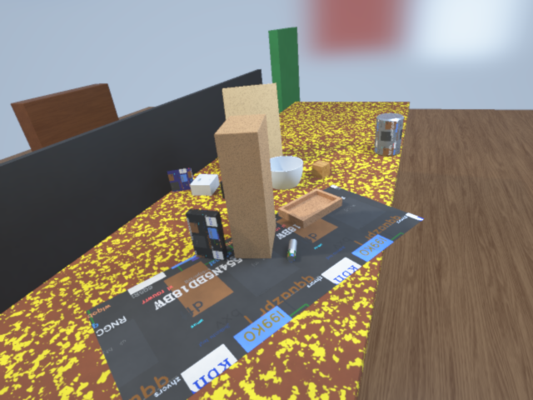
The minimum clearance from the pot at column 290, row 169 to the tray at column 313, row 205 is 0.063 m.
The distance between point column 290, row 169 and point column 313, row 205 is 0.188 m.
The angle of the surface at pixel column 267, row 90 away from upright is 17°.
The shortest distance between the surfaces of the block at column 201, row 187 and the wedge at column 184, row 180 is 0.008 m.
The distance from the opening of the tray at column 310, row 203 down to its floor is 0.011 m.
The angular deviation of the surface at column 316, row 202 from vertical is 90°.
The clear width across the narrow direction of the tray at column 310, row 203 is 0.061 m.
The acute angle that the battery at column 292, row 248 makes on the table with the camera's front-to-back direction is 11°.
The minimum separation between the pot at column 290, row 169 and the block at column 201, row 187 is 0.127 m.
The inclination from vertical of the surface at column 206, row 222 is 0°.
